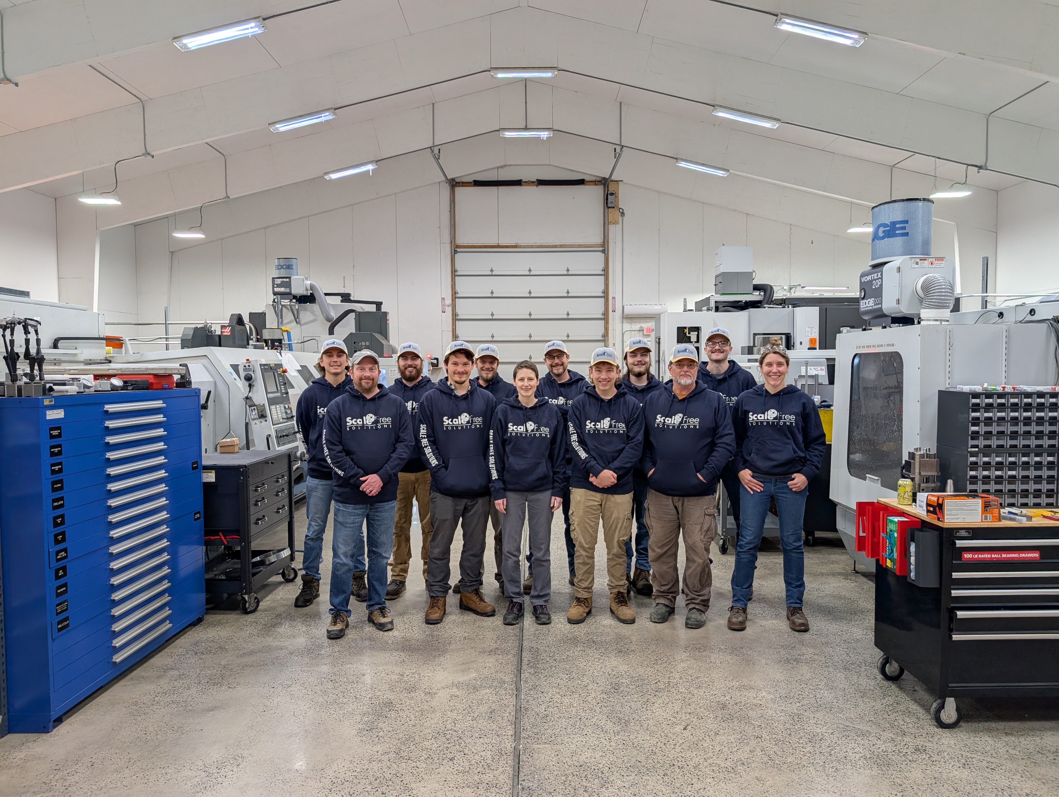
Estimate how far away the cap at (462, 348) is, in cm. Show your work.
Edge pixels: (444, 355), (474, 355)
Real size ≈ 19.7 cm
Size in the image = 474 - 444 = 30 px
Focal length ≈ 740 px
Depth = focal length * real size / size in the image = 740 * 19.7 / 30 = 485.9 cm
